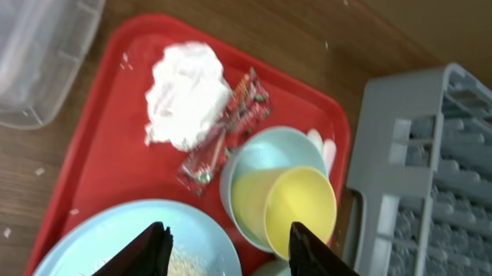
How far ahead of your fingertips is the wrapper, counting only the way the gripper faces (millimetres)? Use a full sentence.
The forward offset of the wrapper from the gripper's fingertips along the gripper's pointing direction is 194 mm.
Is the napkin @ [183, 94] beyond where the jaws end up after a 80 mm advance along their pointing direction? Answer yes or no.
yes
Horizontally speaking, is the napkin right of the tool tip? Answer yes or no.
no
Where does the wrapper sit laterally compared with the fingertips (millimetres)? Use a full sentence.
In the left-right direction, the wrapper is displaced from the claw by 5 mm right.
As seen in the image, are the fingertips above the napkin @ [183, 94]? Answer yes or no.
No.
